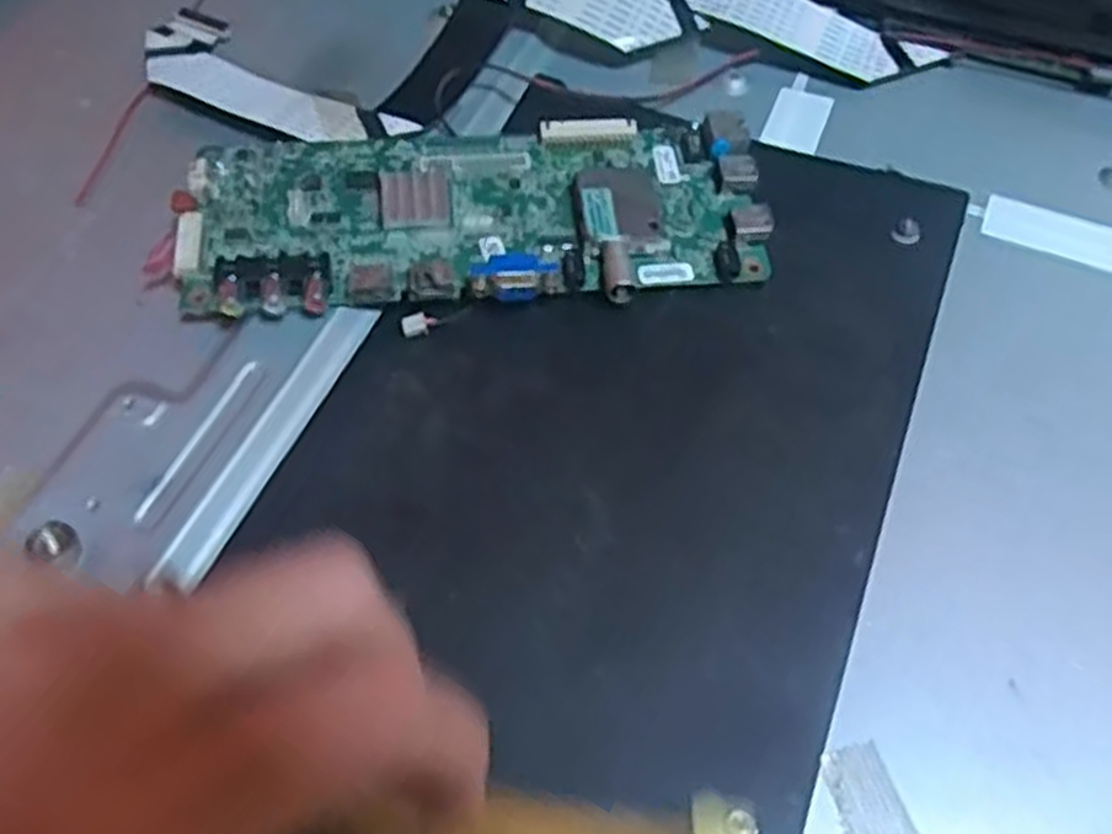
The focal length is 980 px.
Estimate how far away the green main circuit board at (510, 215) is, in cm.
36.1
